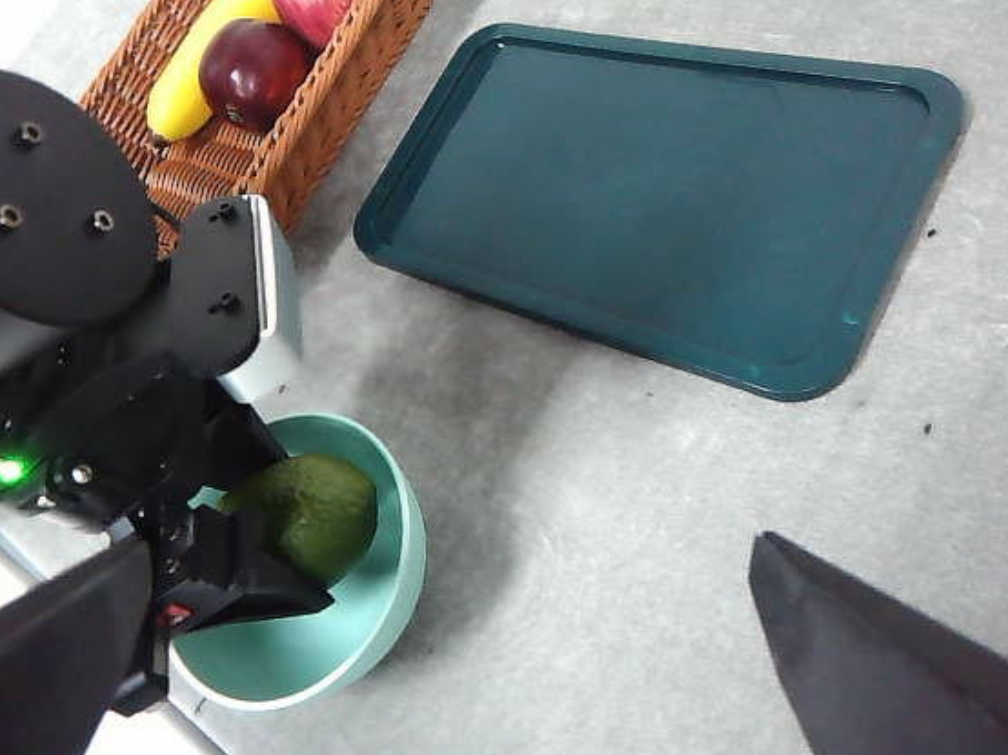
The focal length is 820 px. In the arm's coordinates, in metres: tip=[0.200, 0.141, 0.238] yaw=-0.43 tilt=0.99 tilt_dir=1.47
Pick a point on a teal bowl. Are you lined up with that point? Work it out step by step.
Teal bowl: pixel (266, 664)
Going straight down, the gripper lands at: (722, 736)
Gap right in the picture ≈ -0.168 m
Gap up in the picture ≈ 0.030 m
Picture right, in the arm's axes = (cos(yaw), sin(yaw)) = (cos(-0.43), sin(-0.43)) = (0.909, -0.417)
Picture up, in the arm's axes = (-sin(yaw), cos(yaw)) = (0.417, 0.909)
Move = gap right × picture right + gap up × picture up = -0.168 × (0.909, -0.417) + 0.030 × (0.417, 0.909) = (-0.140, 0.097) m
Goal = tip + move = (0.200, 0.141) + (-0.140, 0.097) = (0.060, 0.238) m
Length of the move = √((-0.140)² + 0.097²) = 0.170 m
Lined up (within 0.02 m)? 0.170 ≥ 0.02, so no
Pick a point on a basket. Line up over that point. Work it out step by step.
Basket: pixel (279, 164)
Going straight down, the gripper lands at: (722, 736)
Gap right in the picture ≈ -0.169 m
Gap up in the picture ≈ 0.277 m
Picture right, in the arm's axes = (cos(yaw), sin(yaw)) = (cos(-0.43), sin(-0.43)) = (0.909, -0.417)
Picture up, in the arm's axes = (-sin(yaw), cos(yaw)) = (0.417, 0.909)
Move = gap right × picture right + gap up × picture up = -0.169 × (0.909, -0.417) + 0.277 × (0.417, 0.909) = (-0.038, 0.322) m
Goal = tip + move = (0.200, 0.141) + (-0.038, 0.322) = (0.162, 0.463) m
Length of the move = √((-0.038)² + 0.322²) = 0.324 m
Lined up to begin with (within 0.02 m)? 0.324 ≥ 0.02, so no
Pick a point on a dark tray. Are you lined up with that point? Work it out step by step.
Dark tray: pixel (703, 210)
Going straight down, the gripper lands at: (722, 736)
Gap right in the picture ≈ 0.031 m (measured in the arm's xy plane; from this camera angle, the point appears left of the landing spot)
Gap up in the picture ≈ 0.219 m
Picture right, in the arm's axes = (cos(yaw), sin(yaw)) = (cos(-0.43), sin(-0.43)) = (0.909, -0.417)
Picture up, in the arm's axes = (-sin(yaw), cos(yaw)) = (0.417, 0.909)
Move = gap right × picture right + gap up × picture up = 0.031 × (0.909, -0.417) + 0.219 × (0.417, 0.909) = (0.120, 0.186) m
Goal = tip + move = (0.200, 0.141) + (0.120, 0.186) = (0.320, 0.327) m
Length of the move = √(0.120² + 0.186²) = 0.221 m
Lined up (within 0.02 m)? 0.221 ≥ 0.02, so no
